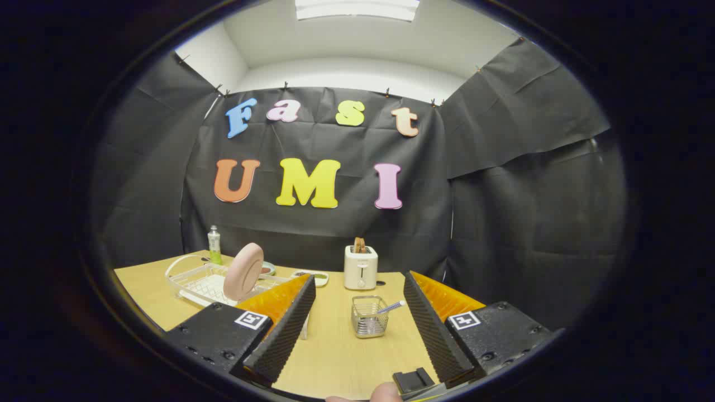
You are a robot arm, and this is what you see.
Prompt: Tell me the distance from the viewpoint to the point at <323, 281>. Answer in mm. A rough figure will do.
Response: Roughly 623 mm from the viewpoint.

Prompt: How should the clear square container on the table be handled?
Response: It should be gripped gently by its sides and kept upright so that the utensil does not fall out.

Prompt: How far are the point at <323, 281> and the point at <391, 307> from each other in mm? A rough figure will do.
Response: Best guess: 402 mm.

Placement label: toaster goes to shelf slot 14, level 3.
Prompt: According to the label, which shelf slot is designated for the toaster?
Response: Slot 14.

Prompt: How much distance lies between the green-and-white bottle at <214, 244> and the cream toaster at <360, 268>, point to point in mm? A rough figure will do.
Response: I get 652 mm.

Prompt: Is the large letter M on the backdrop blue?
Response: No, the letter M is yellow.

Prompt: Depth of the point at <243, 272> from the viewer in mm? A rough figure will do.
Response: It's about 329 mm away.

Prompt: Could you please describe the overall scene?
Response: A pale wooden table stands before black fabric hung with large colourful letters, and the two jaws of a gripper reach in from the lower edge. On the table are a white toaster with bread showing at the top, a clear square container holding a utensil, a wire rack, a rounded pink object and a bottle. A bright ceiling light is visible above.

